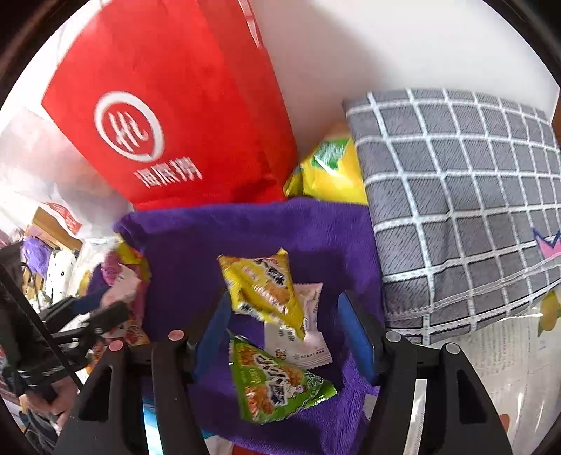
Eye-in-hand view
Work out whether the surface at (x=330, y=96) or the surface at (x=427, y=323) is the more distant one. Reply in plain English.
The surface at (x=330, y=96) is deeper.

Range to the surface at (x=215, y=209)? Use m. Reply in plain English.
It's about 0.221 m away.

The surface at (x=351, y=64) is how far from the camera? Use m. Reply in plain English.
0.165 m.

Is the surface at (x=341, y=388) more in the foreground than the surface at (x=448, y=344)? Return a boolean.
False

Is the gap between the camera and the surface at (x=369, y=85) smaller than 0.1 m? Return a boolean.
False

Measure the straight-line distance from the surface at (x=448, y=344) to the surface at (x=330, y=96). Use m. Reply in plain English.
Just about 0.247 m.

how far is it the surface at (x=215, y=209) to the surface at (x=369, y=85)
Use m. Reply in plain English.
~0.220 m

